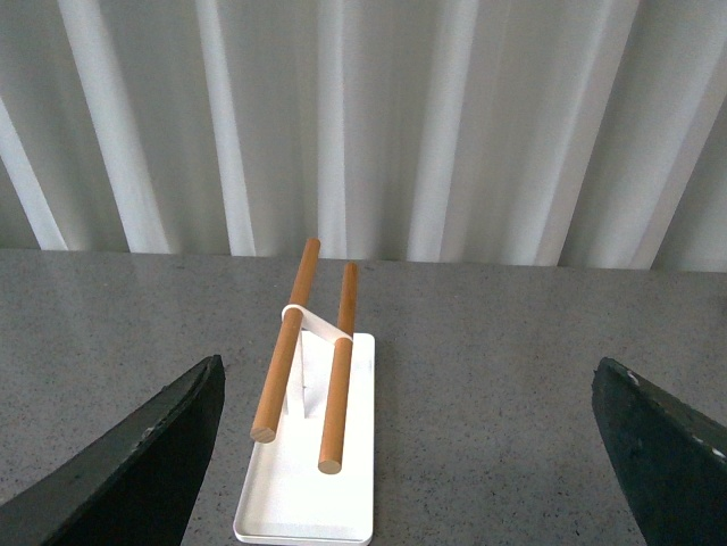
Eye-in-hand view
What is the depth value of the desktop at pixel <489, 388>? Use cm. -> 48.9 cm
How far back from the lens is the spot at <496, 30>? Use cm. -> 53.3 cm
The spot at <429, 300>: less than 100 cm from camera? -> Yes
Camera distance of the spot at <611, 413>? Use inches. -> 3.6 in
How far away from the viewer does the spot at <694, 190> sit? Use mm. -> 682 mm
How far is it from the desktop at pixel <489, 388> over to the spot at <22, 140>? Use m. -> 0.674 m
